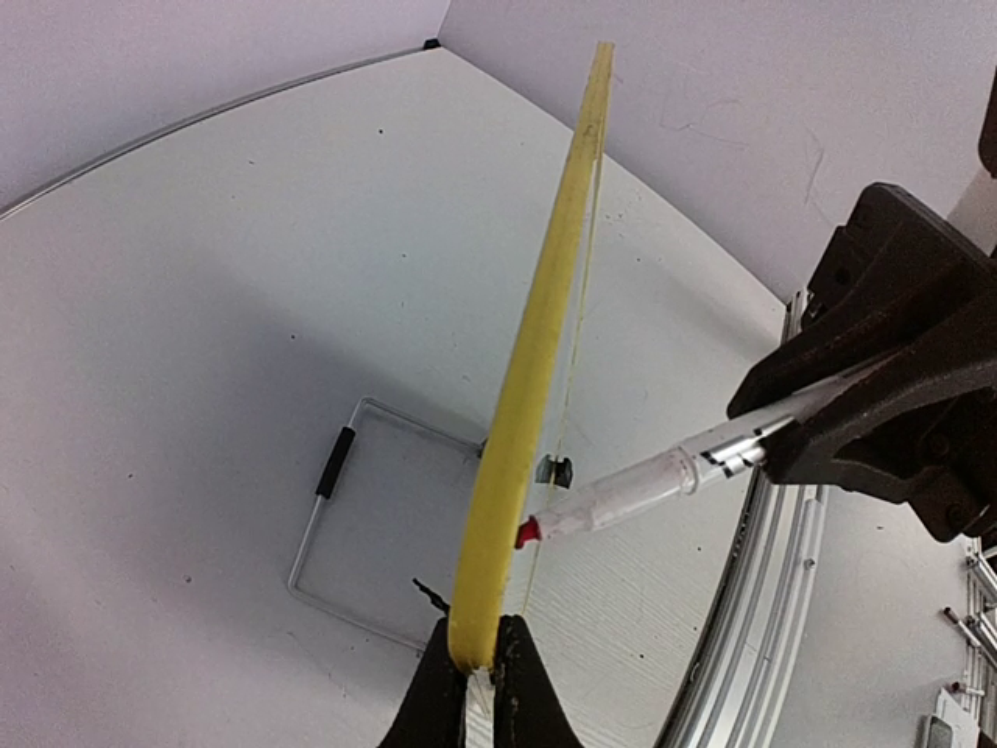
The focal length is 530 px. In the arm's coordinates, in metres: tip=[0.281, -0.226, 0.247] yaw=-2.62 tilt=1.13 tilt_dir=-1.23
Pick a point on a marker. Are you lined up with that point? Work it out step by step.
Marker: at (714, 455)
Where the gripper would land if lowered vertically: (344, 677)
Error right in the picture ≈ 0.030 m
Error up in the picture ≈ 0.026 m
Picture right, in the arm's axes = (cos(yaw), sin(yaw)) = (cos(-2.62), sin(-2.62)) = (-0.867, -0.498)
Picture up, in the arm's axes = (-sin(yaw), cos(yaw)) = (0.498, -0.867)
Move = error right × picture right + error up × picture up = 0.030 × (-0.867, -0.498) + 0.026 × (0.498, -0.867) = (-0.013, -0.037) m
New position = tip + move = (0.281, -0.226) + (-0.013, -0.037) = (0.268, -0.263) m
Distance to move = √((-0.013)² + (-0.037)²) = 0.039 m
Lined up (within 0.02 m)? 0.039 ≥ 0.02, so no
